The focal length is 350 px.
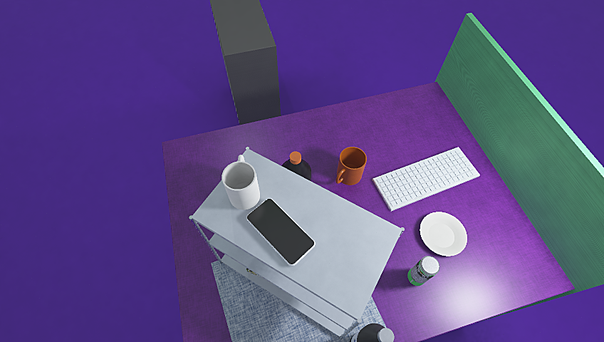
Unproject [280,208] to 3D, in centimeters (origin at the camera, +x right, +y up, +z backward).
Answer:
(-4.8, -8.3, -77.3)

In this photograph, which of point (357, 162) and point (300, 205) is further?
point (357, 162)

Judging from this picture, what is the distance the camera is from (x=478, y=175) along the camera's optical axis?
1.222m

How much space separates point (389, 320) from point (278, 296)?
324 mm

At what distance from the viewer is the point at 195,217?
0.768 m

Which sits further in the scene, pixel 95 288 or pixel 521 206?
pixel 95 288

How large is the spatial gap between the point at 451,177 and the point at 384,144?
25.8 centimetres

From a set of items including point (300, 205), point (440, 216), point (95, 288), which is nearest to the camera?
point (300, 205)

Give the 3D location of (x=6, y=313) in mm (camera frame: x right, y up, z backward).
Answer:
(-1545, -743, -1819)

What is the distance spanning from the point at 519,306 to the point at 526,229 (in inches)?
10.09

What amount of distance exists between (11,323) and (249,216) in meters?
1.858

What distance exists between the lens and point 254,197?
29.79 inches

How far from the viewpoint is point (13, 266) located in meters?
1.942

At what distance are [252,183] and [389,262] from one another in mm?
582

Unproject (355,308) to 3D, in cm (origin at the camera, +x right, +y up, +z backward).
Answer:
(10.3, -26.6, -67.5)

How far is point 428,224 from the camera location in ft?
3.705

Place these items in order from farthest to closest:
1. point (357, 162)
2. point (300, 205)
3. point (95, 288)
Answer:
point (95, 288), point (357, 162), point (300, 205)

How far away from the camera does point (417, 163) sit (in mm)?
1243

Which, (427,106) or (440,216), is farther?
(427,106)

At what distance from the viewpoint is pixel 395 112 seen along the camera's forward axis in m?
1.379

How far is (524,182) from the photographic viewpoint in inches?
44.57

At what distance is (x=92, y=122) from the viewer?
8.084 ft

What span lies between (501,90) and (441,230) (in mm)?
497
